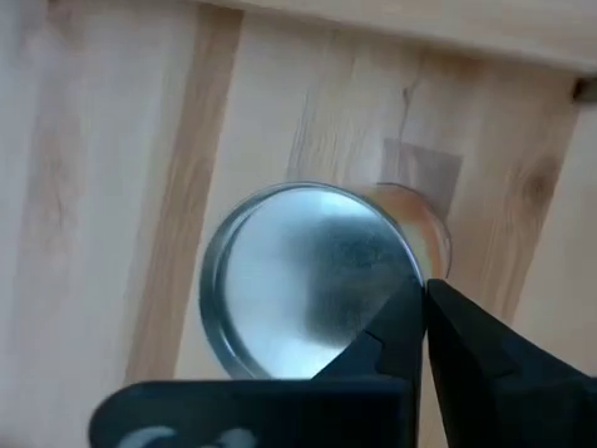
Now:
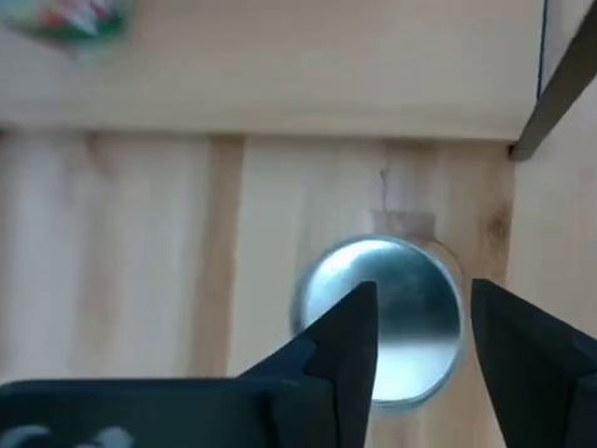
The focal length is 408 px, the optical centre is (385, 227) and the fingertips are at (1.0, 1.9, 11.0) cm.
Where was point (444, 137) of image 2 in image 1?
[500, 48]
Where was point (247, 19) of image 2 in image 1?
out of view
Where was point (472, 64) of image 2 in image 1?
out of view
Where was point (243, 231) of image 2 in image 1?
[226, 137]
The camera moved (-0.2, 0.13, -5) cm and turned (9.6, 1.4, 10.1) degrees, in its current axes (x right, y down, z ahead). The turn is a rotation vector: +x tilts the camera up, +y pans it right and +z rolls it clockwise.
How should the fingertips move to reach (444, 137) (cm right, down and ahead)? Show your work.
Match in image 1: (500, 48)
Lens distortion: small
With the camera's turn undone = (500, 48) rotated by (-9.6, -1.4, -10.1) degrees = (458, 110)
Shift in y = 110 − 137 = -27 px
Pixels from centre = 110 − 227 = -117 px
Depth = (focal length × move down − pixels from centre × move ahead) / shift = (408 × 0.13 − (-117) × (-5)) / (-27) = (53.04 − 585) / (-27) = -531.96 / (-27) = 19.7 cm
Right of the camera = (x − centre x) × depth / focal length = (444 − 385) × 19.7 / 408 = 2.8 cm
Down from the camera = (y − centre y) × depth / focal length = (137 − 227) × 19.7 / 408 = -4.3 cm
From the fingertips = (right, down, depth) − fingertips = (2.8, -4.3, 19.7) − (1.0, 1.9, 11.0) = (1.8, -6.2, 8.7) cm
Between the fingers? no
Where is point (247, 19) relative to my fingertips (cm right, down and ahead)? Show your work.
Match in image 1: out of view, so can't triangulate
Depth by eye ≈ 23.1 cm
Right of the camera ≈ -7.9 cm
Down from the camera ≈ -11.9 cm
From the fingertips = (right, down, depth) − fingertips = (-7.9, -11.9, 23.1) − (1.0, 1.9, 11.0) = (-8.9, -13.8, 12.1) cm
Between the fingers? no
